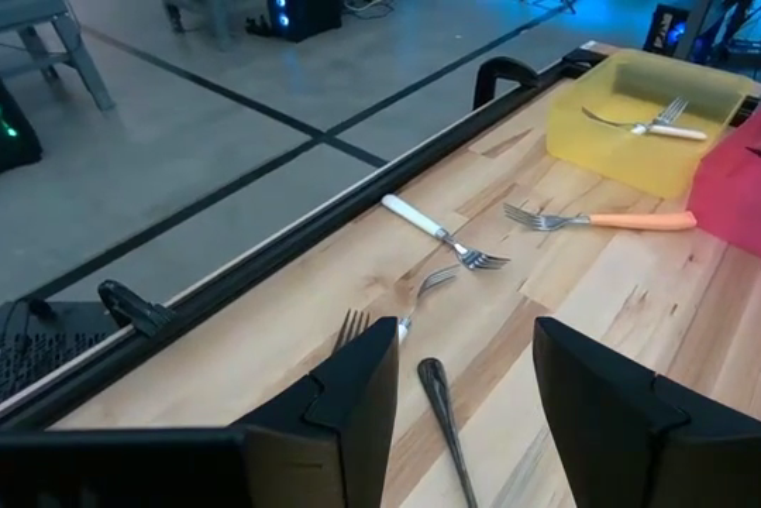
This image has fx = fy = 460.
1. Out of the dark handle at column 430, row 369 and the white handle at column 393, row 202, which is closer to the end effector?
The dark handle
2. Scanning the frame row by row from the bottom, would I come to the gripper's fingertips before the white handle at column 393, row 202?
Yes
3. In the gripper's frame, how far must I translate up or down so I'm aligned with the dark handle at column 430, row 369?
146 mm down
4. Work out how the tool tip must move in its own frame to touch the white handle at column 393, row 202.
45 mm to the left / 57 mm down / 388 mm forward
